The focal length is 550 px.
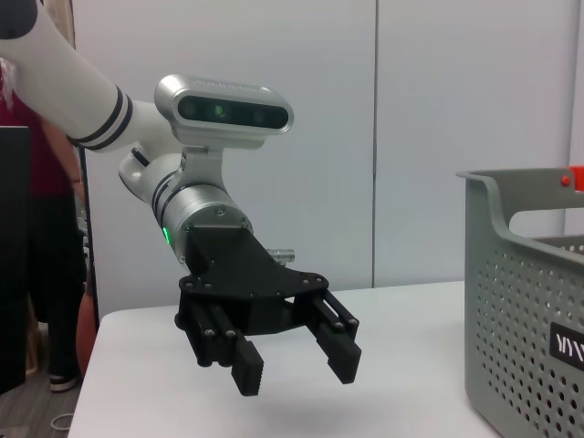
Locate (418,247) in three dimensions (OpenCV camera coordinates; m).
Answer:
(0.185, 0.041, 0.847)

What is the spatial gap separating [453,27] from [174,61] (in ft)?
1.285

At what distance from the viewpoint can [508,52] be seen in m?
0.805

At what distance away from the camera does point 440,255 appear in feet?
2.804

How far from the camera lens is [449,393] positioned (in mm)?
507

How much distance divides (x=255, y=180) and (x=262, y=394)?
35.8 cm

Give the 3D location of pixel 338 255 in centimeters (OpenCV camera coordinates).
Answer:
(6.1, 5.2, 83.3)

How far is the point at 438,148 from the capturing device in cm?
82.0

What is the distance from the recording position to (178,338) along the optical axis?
65.0 cm

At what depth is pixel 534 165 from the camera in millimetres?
848

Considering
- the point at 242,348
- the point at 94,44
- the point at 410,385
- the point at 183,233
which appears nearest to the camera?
the point at 242,348

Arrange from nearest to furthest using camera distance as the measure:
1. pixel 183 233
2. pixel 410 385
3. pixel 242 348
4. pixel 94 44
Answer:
pixel 242 348 < pixel 183 233 < pixel 410 385 < pixel 94 44

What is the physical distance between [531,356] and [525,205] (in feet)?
0.560

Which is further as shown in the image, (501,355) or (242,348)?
(501,355)

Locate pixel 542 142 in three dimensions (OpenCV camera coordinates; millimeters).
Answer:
(370, -119, 842)

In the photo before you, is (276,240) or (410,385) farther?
(276,240)

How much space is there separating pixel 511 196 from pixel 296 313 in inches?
9.44

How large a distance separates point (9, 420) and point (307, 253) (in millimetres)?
1740

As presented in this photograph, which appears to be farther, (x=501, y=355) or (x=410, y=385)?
(x=410, y=385)

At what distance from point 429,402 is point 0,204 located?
621 mm

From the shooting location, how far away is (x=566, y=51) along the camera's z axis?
81.8 cm

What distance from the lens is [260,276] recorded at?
37.1 cm

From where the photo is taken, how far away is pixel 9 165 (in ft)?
2.518
